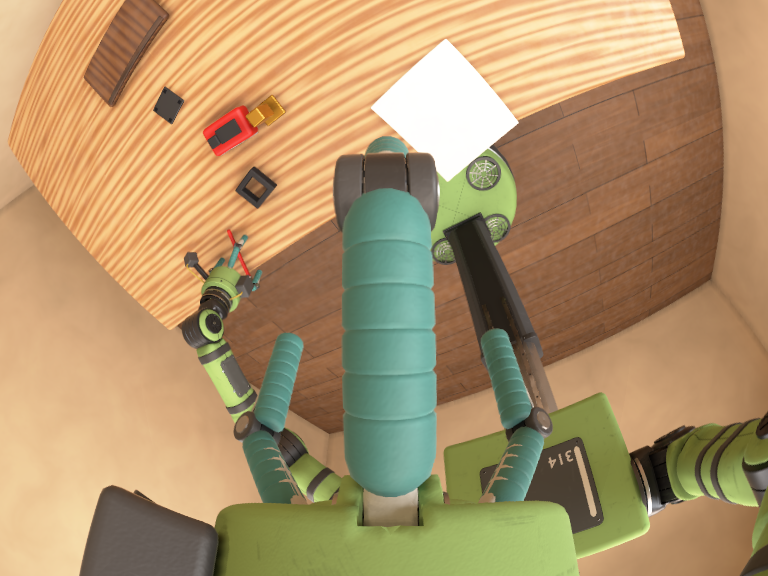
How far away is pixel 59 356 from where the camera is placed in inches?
43.31

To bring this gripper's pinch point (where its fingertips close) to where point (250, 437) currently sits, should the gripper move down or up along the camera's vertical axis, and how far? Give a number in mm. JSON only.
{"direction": "down", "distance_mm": 55}

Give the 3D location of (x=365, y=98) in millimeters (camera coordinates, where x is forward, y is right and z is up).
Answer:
(476, -32, 323)

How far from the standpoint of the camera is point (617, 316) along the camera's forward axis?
1.906 meters

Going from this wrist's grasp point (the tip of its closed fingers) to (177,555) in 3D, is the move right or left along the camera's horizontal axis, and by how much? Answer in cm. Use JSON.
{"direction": "left", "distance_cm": 3.4}

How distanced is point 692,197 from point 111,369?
376.1cm

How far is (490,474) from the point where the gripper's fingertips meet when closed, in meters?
0.399

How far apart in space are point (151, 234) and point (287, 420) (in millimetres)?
2378

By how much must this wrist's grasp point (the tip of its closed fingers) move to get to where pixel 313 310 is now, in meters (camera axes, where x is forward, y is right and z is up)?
(1.736, -0.425, -0.133)

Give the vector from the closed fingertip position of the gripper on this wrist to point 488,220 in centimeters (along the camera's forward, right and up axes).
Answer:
(107.6, 41.6, 27.2)

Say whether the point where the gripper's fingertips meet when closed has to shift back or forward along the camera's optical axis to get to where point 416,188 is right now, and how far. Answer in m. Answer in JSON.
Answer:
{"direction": "back", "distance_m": 0.087}

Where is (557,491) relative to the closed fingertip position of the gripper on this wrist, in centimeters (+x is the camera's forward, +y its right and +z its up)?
(18.2, 22.6, -26.6)

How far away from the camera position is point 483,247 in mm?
1049

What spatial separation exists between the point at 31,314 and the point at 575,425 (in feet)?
7.734

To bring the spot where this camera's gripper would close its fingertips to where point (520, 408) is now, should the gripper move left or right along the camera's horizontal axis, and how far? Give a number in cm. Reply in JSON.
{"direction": "right", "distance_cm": 5.1}

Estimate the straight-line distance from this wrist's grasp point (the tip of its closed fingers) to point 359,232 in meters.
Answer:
0.090

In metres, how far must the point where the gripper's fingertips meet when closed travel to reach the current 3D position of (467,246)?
1.025

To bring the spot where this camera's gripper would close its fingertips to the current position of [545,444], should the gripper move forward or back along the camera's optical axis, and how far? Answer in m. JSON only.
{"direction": "forward", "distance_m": 0.241}

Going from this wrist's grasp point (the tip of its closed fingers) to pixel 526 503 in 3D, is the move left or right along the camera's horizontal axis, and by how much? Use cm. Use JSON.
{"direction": "right", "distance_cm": 2.0}

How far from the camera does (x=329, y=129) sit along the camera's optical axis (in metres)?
0.512
